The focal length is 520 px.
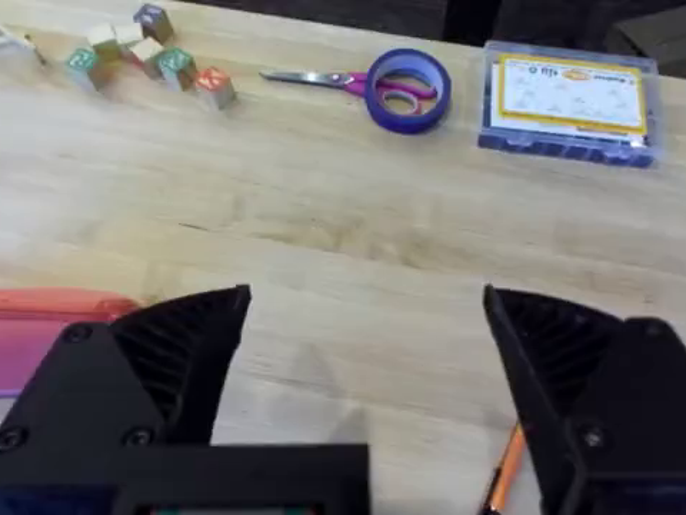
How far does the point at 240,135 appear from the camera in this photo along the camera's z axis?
595mm

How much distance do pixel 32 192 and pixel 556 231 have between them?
0.55m

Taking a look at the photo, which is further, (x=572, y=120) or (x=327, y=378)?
(x=572, y=120)

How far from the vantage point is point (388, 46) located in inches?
25.63

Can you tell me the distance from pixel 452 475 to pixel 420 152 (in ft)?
1.09

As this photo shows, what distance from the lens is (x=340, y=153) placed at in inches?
22.88

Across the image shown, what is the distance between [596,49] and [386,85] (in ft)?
5.44

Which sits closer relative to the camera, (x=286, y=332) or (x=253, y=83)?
(x=286, y=332)

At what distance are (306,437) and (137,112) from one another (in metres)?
0.41

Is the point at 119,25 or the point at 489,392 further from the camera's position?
the point at 119,25

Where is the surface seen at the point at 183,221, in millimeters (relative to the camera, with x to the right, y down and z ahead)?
(-165, -38, 548)

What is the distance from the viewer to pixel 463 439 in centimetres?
44.9

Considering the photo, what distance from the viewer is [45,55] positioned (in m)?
0.65

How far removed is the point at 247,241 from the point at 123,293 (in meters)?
0.13

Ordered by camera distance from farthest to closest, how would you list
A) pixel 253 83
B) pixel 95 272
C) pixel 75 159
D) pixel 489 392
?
pixel 253 83 > pixel 75 159 > pixel 95 272 > pixel 489 392

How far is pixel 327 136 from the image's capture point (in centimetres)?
59.1

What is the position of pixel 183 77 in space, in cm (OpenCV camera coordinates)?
(-18.6, -21.0, 61.5)

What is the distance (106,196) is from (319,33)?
0.33 metres

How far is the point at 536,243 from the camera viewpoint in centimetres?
52.7

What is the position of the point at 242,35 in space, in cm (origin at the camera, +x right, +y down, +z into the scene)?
(-12.7, -28.2, 66.4)

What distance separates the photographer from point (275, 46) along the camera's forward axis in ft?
2.15

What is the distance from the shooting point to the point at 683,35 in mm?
1706

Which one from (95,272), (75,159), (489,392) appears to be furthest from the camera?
(75,159)
